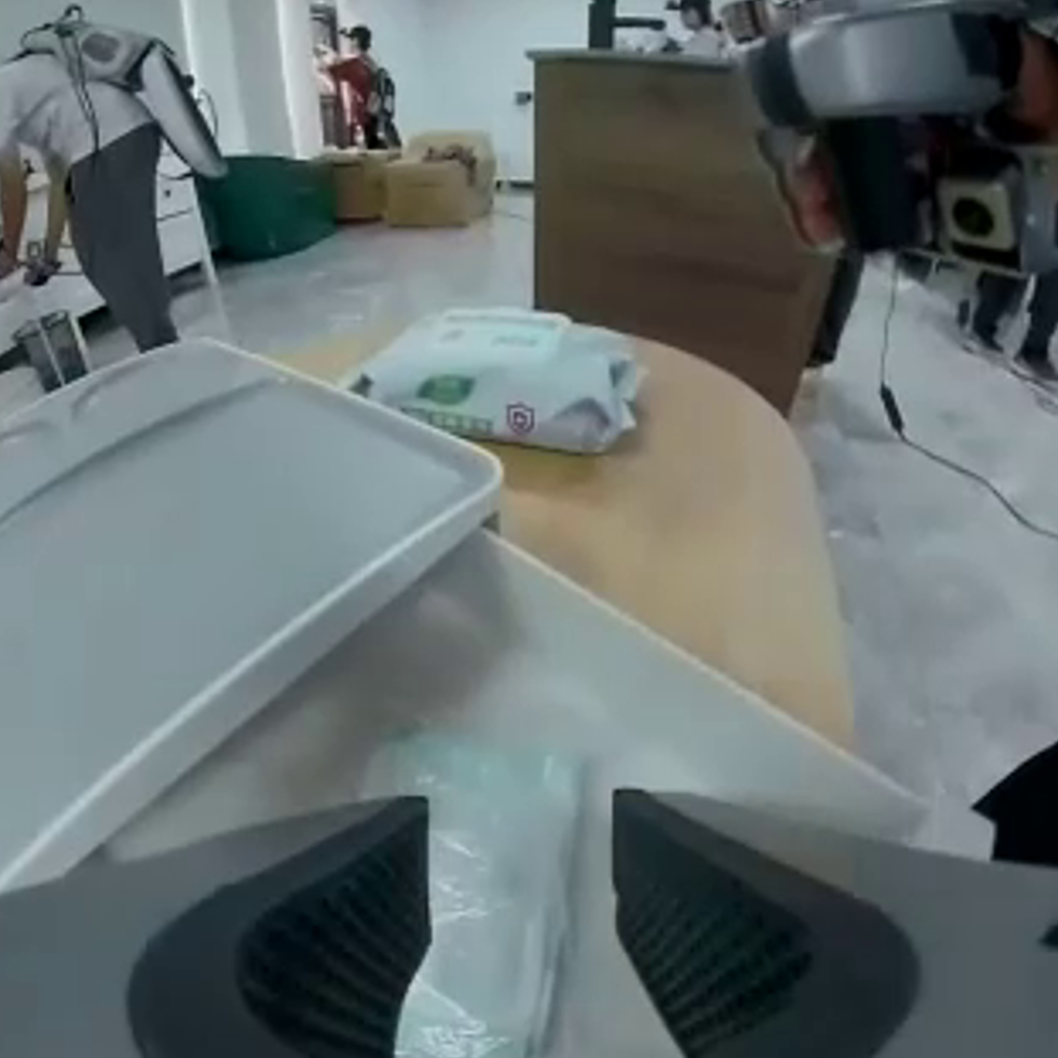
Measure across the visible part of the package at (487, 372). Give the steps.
Actual size ≈ 18.3 cm
Endpoints: (376, 357), (639, 393)
Apparent size = √((639 - 376)² + (393 - 357)²) = 265 px
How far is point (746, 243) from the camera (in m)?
0.663
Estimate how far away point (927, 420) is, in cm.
131.7
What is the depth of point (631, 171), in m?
0.644
